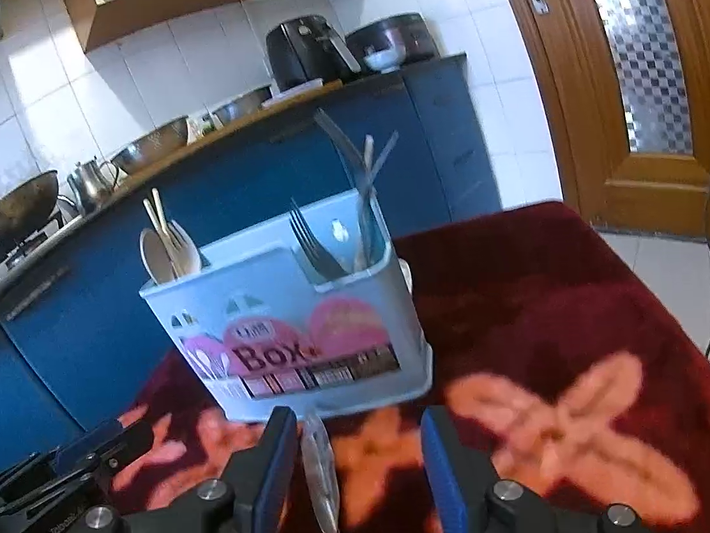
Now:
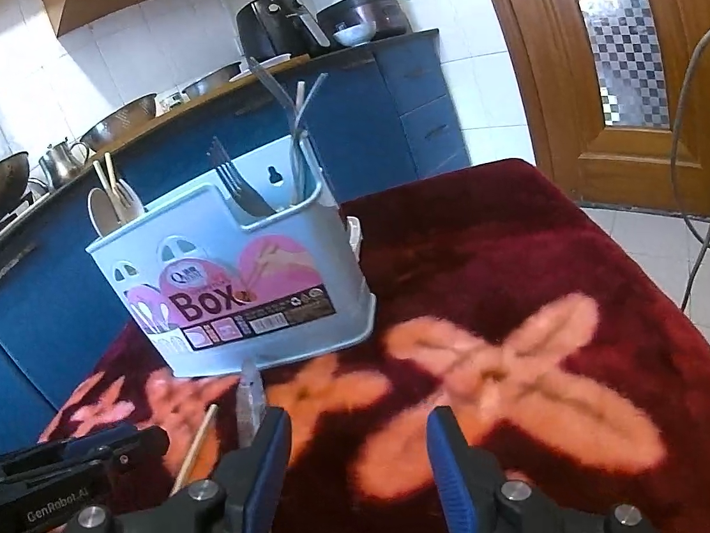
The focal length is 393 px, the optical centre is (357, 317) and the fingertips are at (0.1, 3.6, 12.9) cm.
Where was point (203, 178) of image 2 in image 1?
[272, 234]
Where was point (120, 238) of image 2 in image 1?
[181, 288]
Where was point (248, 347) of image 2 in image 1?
[309, 397]
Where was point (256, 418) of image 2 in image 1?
[323, 468]
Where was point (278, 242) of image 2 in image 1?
[349, 303]
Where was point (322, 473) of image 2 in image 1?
[398, 530]
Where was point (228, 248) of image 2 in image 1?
[299, 308]
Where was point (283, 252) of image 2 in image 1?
[353, 312]
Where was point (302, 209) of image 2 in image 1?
[375, 274]
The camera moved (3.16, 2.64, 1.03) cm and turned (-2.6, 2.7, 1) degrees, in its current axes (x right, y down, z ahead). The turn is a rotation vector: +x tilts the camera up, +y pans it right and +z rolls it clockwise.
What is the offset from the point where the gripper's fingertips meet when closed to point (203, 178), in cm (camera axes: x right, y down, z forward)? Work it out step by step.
Same point in image 1: (272, 234)
Lens distortion: too large to triangulate
Depth: about 27.4 cm
Right of the camera: about -11.9 cm
Down from the camera: about -10.7 cm
Offset = (right, down, depth) - fingertips = (-11.9, -10.7, 27.4) - (0.1, 3.6, 12.9) = (-12.0, -14.3, 14.5) cm
Would the fingertips close on that exact spot? no
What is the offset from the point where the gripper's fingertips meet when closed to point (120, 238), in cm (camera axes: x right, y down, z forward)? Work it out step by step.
Same point in image 1: (181, 288)
Lens distortion: too large to triangulate
Depth: about 23.8 cm
Right of the camera: about -16.7 cm
Down from the camera: about -5.6 cm
Offset = (right, down, depth) - fingertips = (-16.7, -5.6, 23.8) - (0.1, 3.6, 12.9) = (-16.8, -9.2, 10.9) cm
Would the fingertips close on that exact spot? no
